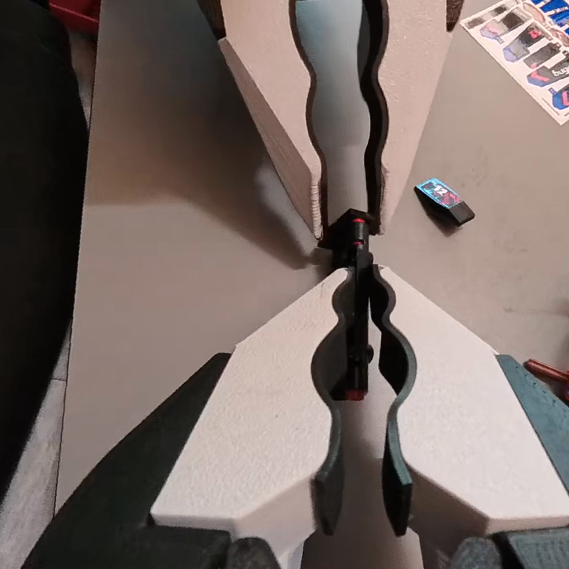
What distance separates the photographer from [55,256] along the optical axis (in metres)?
0.179

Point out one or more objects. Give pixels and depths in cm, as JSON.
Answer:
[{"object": "thin black beam", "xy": [359, 330], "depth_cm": 13.3}]

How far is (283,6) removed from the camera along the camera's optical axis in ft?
0.419

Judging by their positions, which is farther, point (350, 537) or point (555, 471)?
point (350, 537)

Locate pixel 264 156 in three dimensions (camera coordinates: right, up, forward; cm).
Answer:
(-0.6, 5.2, 18.9)

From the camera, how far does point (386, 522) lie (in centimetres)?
13.4

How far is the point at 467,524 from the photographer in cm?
5.9

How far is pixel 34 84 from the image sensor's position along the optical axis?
20.5cm

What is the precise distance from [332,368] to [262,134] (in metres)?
0.079

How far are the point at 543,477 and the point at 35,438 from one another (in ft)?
0.565

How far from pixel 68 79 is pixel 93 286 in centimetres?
10.9

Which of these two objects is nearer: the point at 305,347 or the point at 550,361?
the point at 305,347

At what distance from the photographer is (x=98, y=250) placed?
0.552ft

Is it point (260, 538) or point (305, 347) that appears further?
point (305, 347)

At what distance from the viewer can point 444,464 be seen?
0.216 feet

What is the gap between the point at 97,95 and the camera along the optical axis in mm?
195

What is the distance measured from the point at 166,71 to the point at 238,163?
0.053m

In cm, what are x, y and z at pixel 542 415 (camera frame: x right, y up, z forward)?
(4.7, -2.4, 7.1)
